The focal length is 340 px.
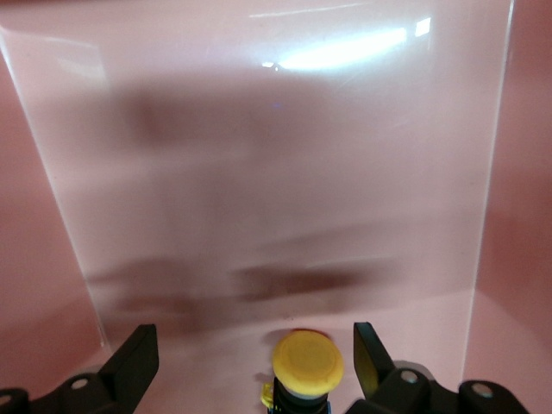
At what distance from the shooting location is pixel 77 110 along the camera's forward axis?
6.19 inches

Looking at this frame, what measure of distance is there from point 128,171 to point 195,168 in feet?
0.11

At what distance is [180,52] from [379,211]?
122 millimetres

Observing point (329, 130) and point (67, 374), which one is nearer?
point (329, 130)

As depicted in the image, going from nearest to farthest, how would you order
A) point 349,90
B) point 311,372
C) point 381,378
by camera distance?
1. point 381,378
2. point 349,90
3. point 311,372

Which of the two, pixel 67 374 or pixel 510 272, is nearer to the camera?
pixel 510 272

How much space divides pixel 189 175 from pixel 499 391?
0.483ft

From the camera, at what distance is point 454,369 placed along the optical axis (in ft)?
0.69

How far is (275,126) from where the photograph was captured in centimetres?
15.8

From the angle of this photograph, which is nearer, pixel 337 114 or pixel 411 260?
pixel 337 114

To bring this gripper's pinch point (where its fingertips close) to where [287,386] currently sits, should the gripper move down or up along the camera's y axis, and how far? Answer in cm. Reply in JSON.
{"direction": "down", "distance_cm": 3.4}

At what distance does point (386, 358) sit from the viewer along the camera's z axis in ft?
0.38

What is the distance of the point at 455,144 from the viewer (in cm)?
15.8

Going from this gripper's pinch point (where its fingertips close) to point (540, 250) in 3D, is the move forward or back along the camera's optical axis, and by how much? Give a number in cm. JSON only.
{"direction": "back", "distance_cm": 3.1}

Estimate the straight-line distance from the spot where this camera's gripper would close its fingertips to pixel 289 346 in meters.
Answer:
0.03

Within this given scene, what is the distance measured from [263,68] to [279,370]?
15.1 cm

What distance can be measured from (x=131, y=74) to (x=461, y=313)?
0.712 ft

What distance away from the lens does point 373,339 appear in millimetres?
131

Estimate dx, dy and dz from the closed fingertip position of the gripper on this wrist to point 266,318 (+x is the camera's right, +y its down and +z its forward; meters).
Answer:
(0.004, 0.007, 0.037)

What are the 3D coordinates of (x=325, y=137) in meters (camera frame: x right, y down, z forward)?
(0.023, -0.034, 0.160)

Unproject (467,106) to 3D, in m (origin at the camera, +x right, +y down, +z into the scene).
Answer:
(0.087, -0.047, 0.152)

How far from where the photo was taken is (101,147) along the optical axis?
0.537 ft

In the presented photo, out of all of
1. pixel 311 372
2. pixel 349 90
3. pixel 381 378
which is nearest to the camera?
pixel 381 378

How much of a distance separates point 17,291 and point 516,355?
0.23 meters

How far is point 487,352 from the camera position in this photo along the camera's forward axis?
176 mm

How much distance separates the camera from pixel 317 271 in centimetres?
18.7

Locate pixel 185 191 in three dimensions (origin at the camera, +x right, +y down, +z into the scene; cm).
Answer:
(-4.7, -0.9, 17.1)
